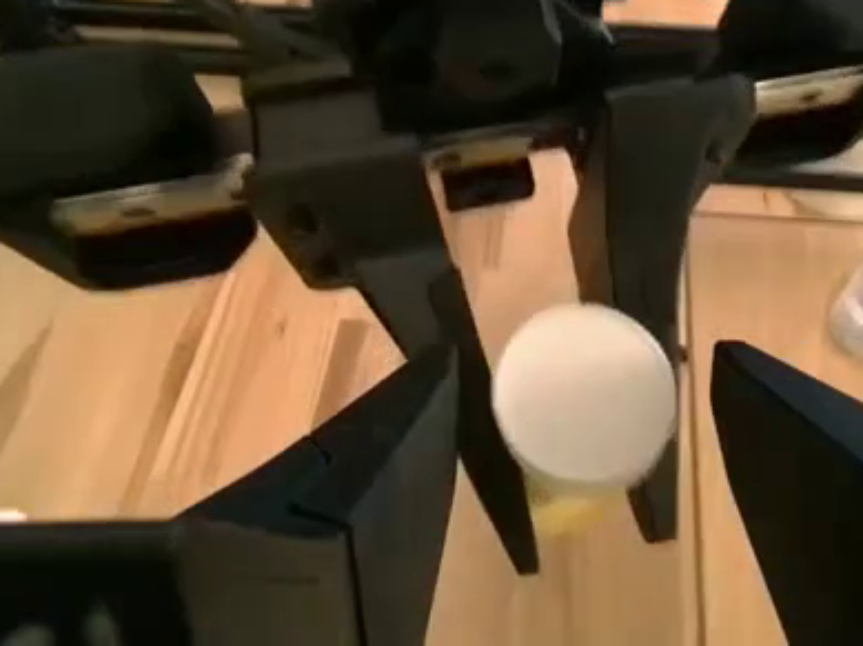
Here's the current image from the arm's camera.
how wide the white cap at (x=586, y=387) is? Reply in plain English. Answer: Looks like 0.026 meters.
What's the depth to the white cap at (x=586, y=387)? Reply in plain English. Answer: The white cap at (x=586, y=387) sits about 0.100 meters away.
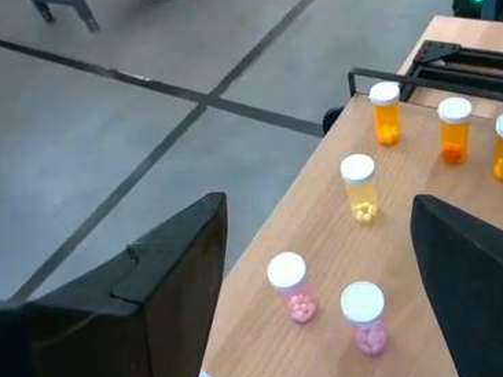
What's the depth to the white cap at (x=362, y=300)? Reply in plain English. Answer: The white cap at (x=362, y=300) sits about 0.273 meters away.
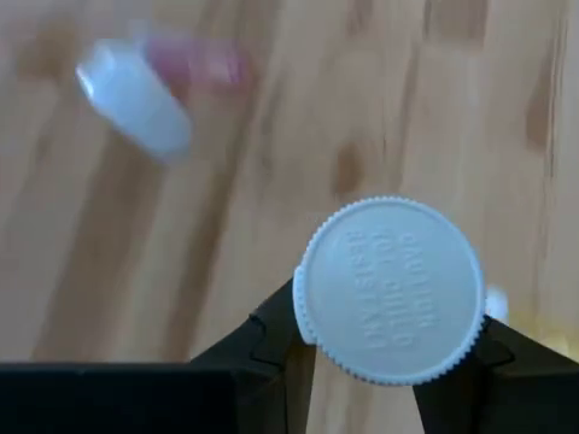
What's the depth to the white cap at (x=389, y=281)? Reply in plain English. Answer: The white cap at (x=389, y=281) sits about 0.058 meters away.
